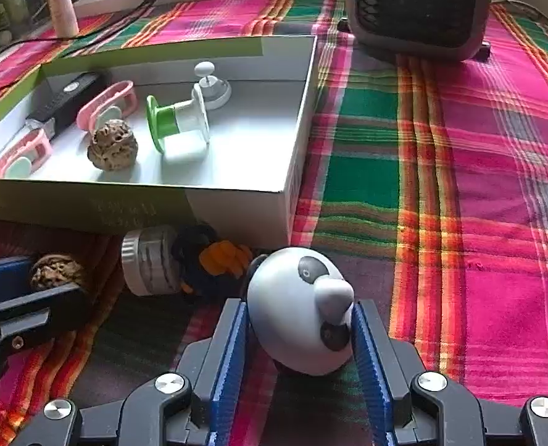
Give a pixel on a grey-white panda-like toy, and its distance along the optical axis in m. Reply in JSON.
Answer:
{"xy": [299, 320], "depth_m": 0.111}

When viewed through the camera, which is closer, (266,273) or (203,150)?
(266,273)

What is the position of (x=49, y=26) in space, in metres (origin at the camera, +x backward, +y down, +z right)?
(-0.508, -0.334, -0.395)

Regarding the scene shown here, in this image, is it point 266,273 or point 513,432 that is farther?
point 266,273

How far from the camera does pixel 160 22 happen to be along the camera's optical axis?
1.232 ft

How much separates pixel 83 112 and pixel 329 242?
0.19m

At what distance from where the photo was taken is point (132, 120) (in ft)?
0.78

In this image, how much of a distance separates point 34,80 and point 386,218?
0.30 meters

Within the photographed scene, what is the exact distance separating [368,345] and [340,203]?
93mm

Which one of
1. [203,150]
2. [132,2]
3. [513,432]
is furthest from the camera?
[132,2]

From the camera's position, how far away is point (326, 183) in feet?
0.60

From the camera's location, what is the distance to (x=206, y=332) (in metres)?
0.14

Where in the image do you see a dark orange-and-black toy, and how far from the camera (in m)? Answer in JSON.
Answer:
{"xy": [213, 261], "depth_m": 0.139}

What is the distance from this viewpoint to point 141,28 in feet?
1.23

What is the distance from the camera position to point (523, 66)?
0.879 feet

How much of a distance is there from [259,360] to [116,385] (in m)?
0.06

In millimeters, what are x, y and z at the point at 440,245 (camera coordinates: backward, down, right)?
(-154, 10, 72)

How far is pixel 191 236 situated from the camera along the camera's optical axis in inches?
5.70

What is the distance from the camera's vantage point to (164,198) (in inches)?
5.68
